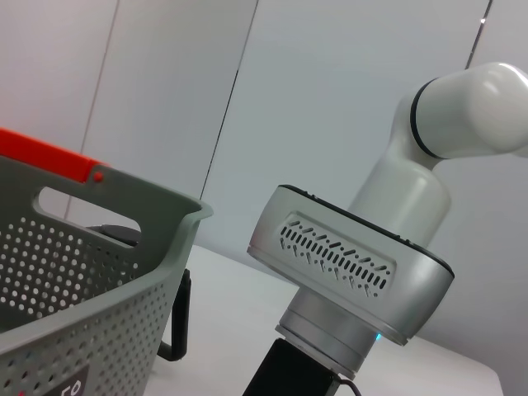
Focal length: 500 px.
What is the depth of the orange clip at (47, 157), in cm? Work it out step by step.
Real size ≈ 2.4 cm
Edges: (43, 169), (52, 144)
Size in the image = √((52 − 43)² + (169 − 144)²) = 27 px
Distance = focal length × real size ÷ size in the image = 500 × 2.4 ÷ 27 = 44.4 cm
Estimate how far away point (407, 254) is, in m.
0.316
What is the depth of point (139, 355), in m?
0.362
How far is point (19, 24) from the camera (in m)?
0.493
